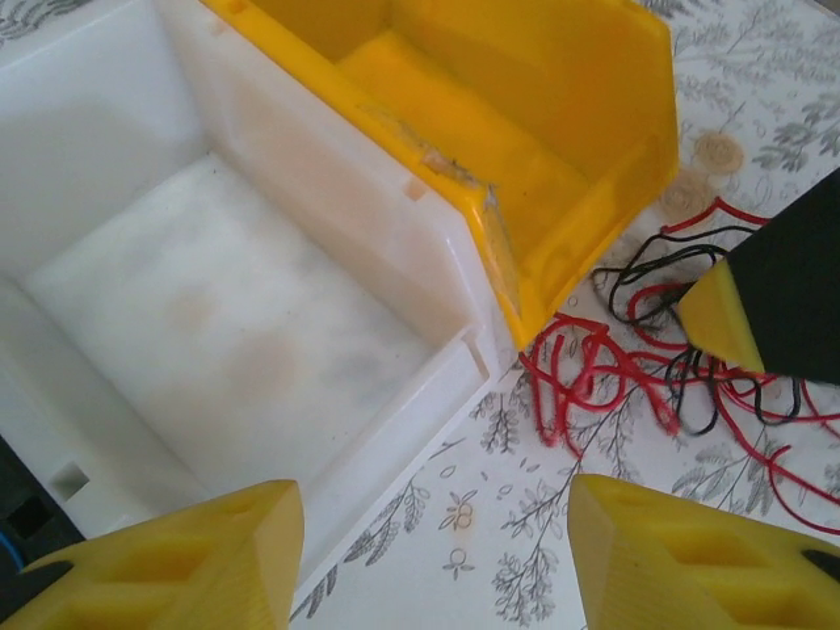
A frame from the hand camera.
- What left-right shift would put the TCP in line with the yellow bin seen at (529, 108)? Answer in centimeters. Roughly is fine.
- 5 cm to the right
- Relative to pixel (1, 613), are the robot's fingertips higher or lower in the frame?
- Higher
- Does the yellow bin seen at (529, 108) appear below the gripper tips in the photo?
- No
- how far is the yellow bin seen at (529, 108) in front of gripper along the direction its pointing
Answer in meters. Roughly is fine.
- About 0.20 m
